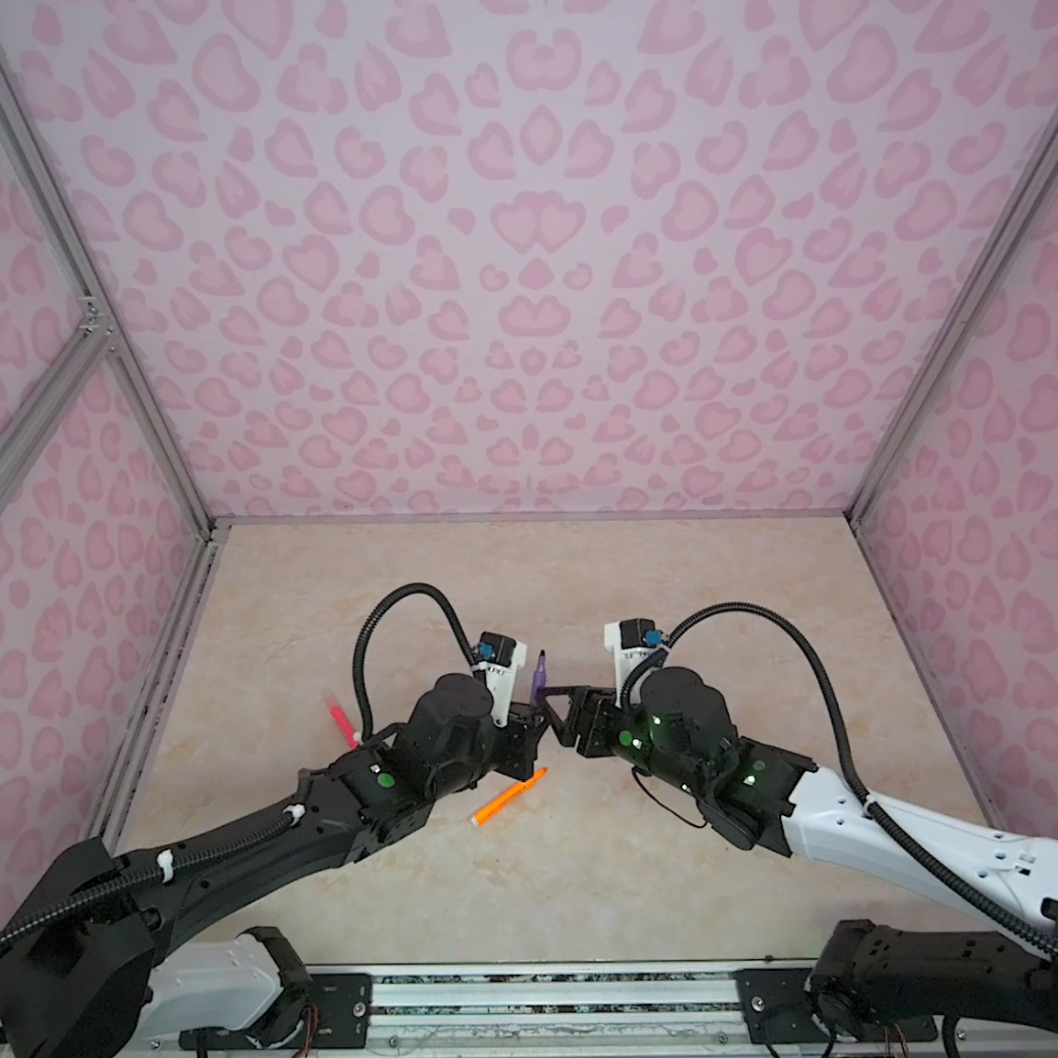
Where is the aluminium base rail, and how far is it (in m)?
(415, 1010), 0.761 m
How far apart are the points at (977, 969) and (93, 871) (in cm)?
64.2
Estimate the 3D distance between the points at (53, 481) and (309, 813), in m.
0.624
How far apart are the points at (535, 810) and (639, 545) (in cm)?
50.4
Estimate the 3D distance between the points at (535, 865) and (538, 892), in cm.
3.3
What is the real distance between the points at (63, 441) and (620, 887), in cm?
91.2
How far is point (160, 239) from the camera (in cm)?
89.1
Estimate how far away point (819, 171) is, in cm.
84.4
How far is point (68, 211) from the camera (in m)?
0.849
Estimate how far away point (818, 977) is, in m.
0.670
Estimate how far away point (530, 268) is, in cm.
93.3
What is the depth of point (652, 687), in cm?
61.7
